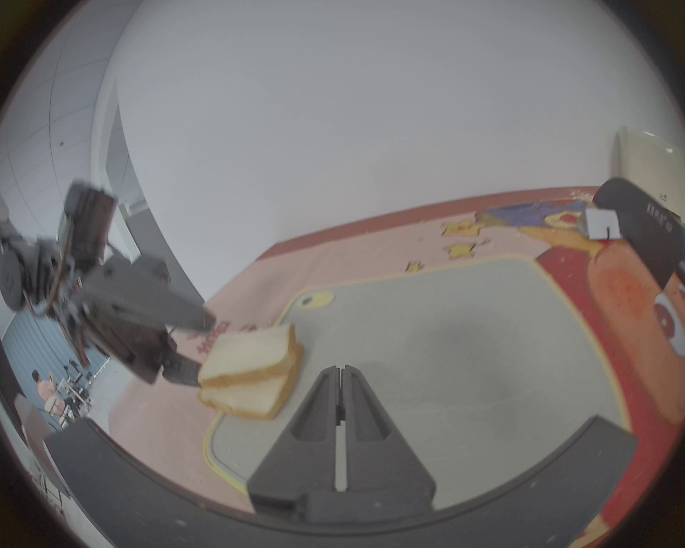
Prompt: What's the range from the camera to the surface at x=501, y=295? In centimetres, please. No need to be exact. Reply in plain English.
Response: I'd say 11 centimeters.

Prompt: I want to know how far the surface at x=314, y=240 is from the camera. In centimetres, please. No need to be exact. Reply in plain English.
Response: Somewhere near 42 centimeters.

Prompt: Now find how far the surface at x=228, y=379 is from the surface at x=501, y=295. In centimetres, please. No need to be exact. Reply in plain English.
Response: Looks like 20 centimeters.

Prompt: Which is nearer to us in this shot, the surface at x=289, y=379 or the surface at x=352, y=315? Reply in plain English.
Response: The surface at x=289, y=379 is the nearer one.

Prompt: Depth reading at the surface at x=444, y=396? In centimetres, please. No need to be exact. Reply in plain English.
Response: Its depth is about 8 centimeters.

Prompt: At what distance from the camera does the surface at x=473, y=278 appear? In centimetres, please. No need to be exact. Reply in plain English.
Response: 14 centimeters or so.

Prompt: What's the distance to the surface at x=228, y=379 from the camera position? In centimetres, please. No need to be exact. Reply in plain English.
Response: Around 10 centimeters.

